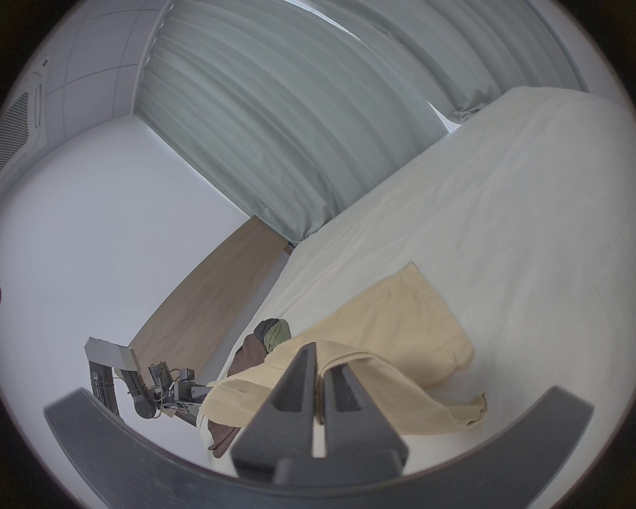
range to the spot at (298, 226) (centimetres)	140.6
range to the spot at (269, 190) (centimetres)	127.0
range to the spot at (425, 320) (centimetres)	21.8
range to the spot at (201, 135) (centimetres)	104.3
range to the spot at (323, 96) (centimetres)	75.2
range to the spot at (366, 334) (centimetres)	28.0
